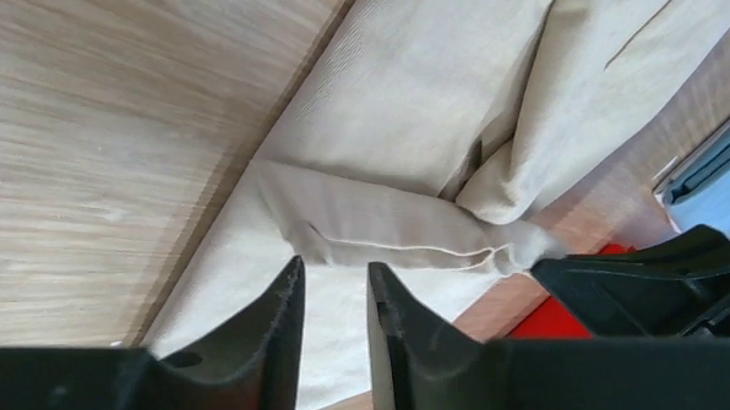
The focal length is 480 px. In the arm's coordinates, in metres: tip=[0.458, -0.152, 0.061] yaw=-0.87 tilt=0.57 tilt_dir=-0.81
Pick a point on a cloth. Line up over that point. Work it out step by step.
Cloth: at (523, 38)
Going straight down, the gripper lands at: (324, 248)
Error right in the image ≈ 0.106 m
Error up in the image ≈ 0.030 m
Image right, in the arm's axes = (cos(yaw), sin(yaw)) = (cos(-0.87), sin(-0.87)) = (0.645, -0.764)
Image up, in the arm's axes = (-sin(yaw), cos(yaw)) = (0.764, 0.645)
Move = error right * image right + error up * image up = 0.106 * (0.645, -0.764) + 0.030 * (0.764, 0.645) = (0.091, -0.062) m
Goal = tip + move = (0.458, -0.152) + (0.091, -0.062) = (0.549, -0.214) m
Distance to move = sqrt(0.091^2 + (-0.062)^2) = 0.110 m
Lined up before moving (within 0.02 m)? 0.110 >= 0.02, so no
